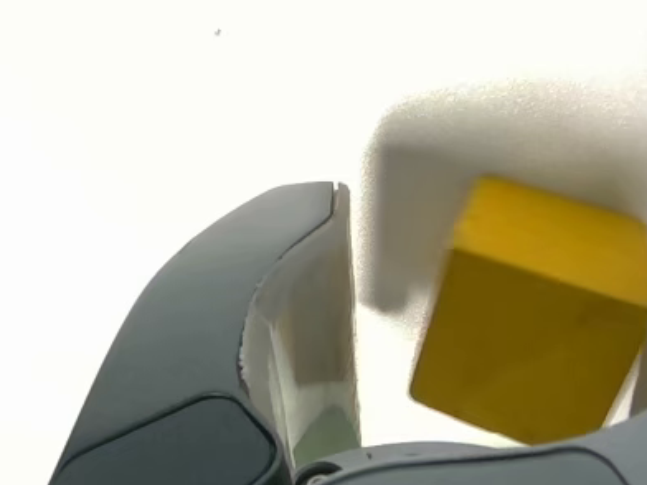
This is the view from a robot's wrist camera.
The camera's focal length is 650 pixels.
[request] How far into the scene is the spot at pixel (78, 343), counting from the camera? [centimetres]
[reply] 24 cm
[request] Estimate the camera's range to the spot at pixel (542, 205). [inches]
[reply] 6 in
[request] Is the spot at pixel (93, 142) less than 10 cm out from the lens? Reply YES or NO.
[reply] NO
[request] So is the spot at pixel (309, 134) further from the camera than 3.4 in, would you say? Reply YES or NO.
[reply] YES
